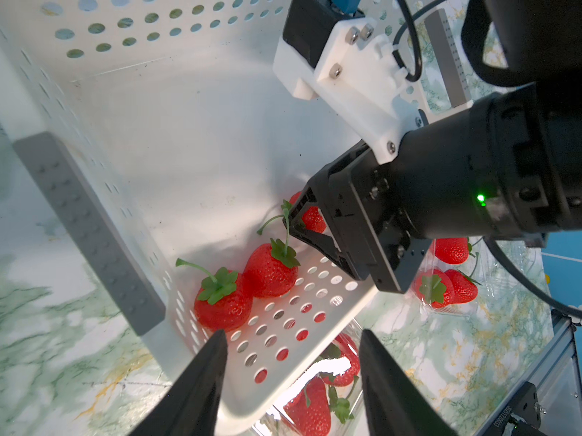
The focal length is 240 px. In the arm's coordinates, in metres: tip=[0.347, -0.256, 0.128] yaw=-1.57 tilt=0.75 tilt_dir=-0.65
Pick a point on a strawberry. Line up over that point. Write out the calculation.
Strawberry: pixel (224, 295)
Spot straight below the gripper: (228, 297)
Gap right in the image ≈ -0.002 m
Gap up in the image ≈ 0.001 m
Image right, in the arm's axes = (cos(yaw), sin(yaw)) = (cos(-1.57), sin(-1.57)) = (0.001, -1.000)
Image up, in the arm's axes = (-sin(yaw), cos(yaw)) = (1.000, 0.001)
Move = gap right * image right + gap up * image up = -0.002 * (0.001, -1.000) + 0.001 * (1.000, 0.001) = (0.001, 0.002) m
New position = tip + move = (0.347, -0.256) + (0.001, 0.002) = (0.348, -0.254) m
Length of the move = sqrt(0.001^2 + 0.002^2) = 0.002 m
Lined up already (within 0.02 m)? 0.002 < 0.02, so yes
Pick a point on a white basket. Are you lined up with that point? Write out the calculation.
White basket: pixel (193, 142)
Spot straight below the gripper: (228, 297)
Gap right in the image ≈ -0.022 m
Gap up in the image ≈ 0.105 m
Image right, in the arm's axes = (cos(yaw), sin(yaw)) = (cos(-1.57), sin(-1.57)) = (0.001, -1.000)
Image up, in the arm's axes = (-sin(yaw), cos(yaw)) = (1.000, 0.001)
Move = gap right * image right + gap up * image up = -0.022 * (0.001, -1.000) + 0.105 * (1.000, 0.001) = (0.105, 0.022) m
New position = tip + move = (0.347, -0.256) + (0.105, 0.022) = (0.452, -0.234) m
Length of the move = sqrt(0.105^2 + 0.022^2) = 0.107 m
Lined up (within 0.02 m)? 0.107 >= 0.02, so no
